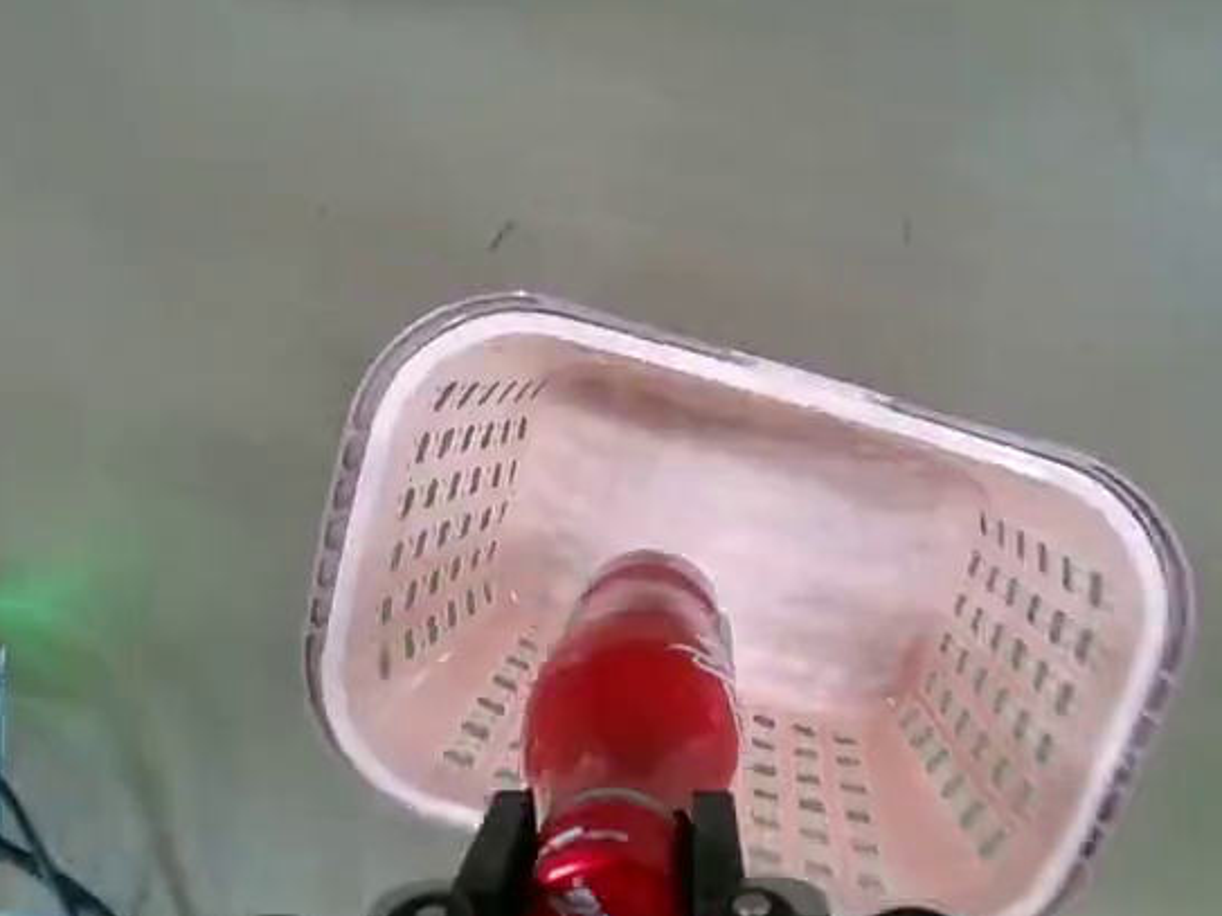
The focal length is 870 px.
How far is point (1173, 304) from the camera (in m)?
0.427
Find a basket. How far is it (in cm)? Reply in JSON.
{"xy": [374, 485], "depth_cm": 30.8}
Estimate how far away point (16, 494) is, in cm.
51.9
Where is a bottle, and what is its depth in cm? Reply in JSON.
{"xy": [626, 746], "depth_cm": 16.6}
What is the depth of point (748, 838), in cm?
38.9
